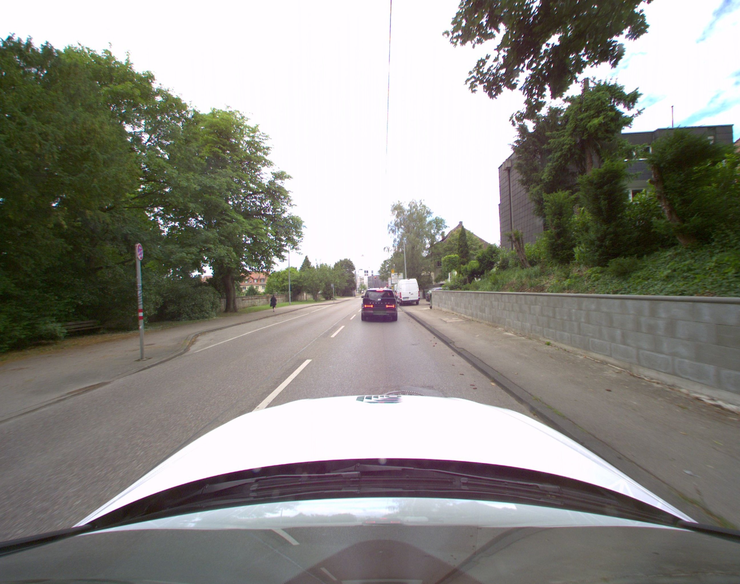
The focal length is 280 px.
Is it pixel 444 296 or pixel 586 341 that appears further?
pixel 444 296

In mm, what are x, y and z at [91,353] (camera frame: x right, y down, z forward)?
(-8508, 1860, 8295)

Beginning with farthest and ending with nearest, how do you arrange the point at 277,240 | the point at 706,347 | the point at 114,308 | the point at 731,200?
the point at 277,240 > the point at 114,308 > the point at 731,200 > the point at 706,347

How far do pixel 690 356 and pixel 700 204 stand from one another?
4658mm

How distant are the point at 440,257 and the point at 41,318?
4328cm

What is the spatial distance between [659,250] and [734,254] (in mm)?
2720

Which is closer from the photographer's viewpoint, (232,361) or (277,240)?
(232,361)

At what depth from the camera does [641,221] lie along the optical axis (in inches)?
306

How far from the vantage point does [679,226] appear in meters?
6.04

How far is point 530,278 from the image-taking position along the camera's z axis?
1118 centimetres

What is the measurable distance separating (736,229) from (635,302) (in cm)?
442

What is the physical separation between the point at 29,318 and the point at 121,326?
15.5ft

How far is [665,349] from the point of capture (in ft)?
12.8

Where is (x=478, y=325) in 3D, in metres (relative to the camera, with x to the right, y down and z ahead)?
(3.76, 1.26, 10.09)

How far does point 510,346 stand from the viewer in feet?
21.6

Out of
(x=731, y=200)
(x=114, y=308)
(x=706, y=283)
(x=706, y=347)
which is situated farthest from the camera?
(x=114, y=308)

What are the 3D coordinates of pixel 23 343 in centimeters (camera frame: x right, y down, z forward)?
(-1212, 181, 954)

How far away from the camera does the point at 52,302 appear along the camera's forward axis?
11.0 m

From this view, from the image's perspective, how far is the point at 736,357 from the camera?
3132 mm

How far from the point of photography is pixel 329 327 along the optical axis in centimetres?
1141

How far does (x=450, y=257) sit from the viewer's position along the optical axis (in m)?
36.1

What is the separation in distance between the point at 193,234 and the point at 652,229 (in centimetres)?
2077

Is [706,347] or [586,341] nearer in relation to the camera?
[706,347]
